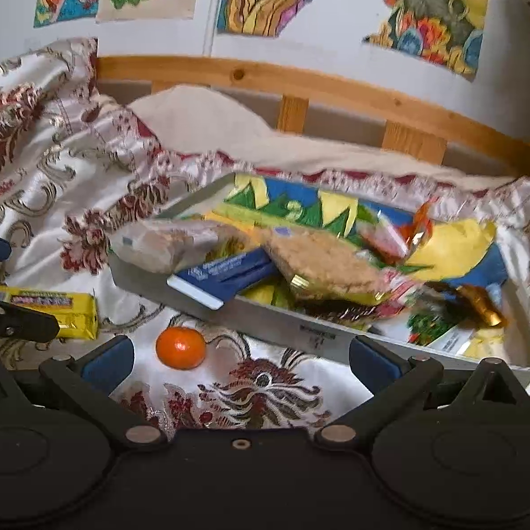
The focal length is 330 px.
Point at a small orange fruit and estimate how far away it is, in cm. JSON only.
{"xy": [179, 345], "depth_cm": 20.9}
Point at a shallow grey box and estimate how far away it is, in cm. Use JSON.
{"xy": [276, 325], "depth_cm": 21.6}
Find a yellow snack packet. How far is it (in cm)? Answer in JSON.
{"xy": [72, 309], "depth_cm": 22.7}
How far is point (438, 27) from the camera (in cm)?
43.7
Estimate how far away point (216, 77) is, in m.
0.549
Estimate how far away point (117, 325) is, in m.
0.247
